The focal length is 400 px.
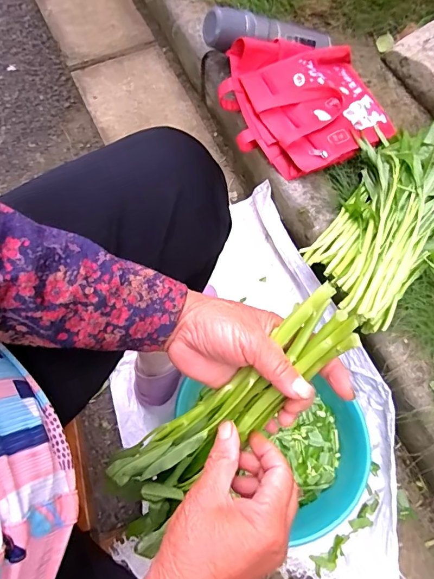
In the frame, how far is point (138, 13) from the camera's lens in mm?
1043

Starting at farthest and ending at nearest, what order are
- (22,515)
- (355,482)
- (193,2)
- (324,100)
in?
1. (193,2)
2. (324,100)
3. (355,482)
4. (22,515)

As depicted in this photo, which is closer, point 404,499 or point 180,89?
point 404,499

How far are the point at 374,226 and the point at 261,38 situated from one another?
16.99 inches

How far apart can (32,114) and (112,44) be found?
284 millimetres

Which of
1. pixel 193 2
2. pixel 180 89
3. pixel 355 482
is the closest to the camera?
pixel 355 482

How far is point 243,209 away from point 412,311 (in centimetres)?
39.5

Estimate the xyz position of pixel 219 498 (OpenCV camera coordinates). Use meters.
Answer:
(0.002, 0.141, 0.269)

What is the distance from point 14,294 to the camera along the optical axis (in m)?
0.26

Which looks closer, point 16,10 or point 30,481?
point 30,481

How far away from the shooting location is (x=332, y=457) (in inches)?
26.97

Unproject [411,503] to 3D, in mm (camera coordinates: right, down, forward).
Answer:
(346, 381, 709)

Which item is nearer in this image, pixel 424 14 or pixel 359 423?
pixel 359 423

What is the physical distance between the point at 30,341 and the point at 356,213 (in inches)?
23.15

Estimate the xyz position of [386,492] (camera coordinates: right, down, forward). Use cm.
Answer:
(28.5, 34.1, 67.1)

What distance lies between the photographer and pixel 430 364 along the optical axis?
63.8 cm

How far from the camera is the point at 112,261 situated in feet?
0.95

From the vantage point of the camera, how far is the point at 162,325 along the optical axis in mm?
295

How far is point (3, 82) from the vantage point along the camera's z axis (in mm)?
980

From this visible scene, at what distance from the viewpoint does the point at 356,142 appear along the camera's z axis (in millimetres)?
745

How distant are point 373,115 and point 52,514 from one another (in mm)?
831

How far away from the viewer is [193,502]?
26.6 cm
